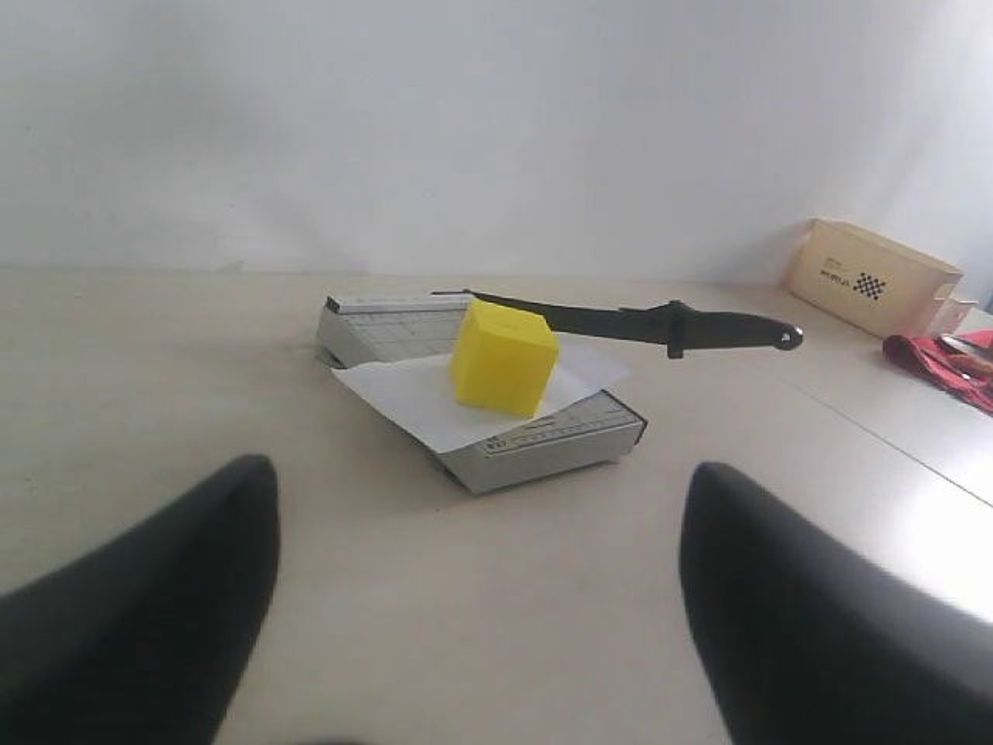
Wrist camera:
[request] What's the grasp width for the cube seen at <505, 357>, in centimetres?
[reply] 7.5 centimetres or so.
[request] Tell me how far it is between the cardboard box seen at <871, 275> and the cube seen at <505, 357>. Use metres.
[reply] The distance is about 1.079 metres.
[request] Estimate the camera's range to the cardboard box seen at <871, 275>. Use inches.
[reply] It's 53.5 inches away.
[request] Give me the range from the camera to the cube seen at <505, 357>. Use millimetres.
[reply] 532 millimetres from the camera.
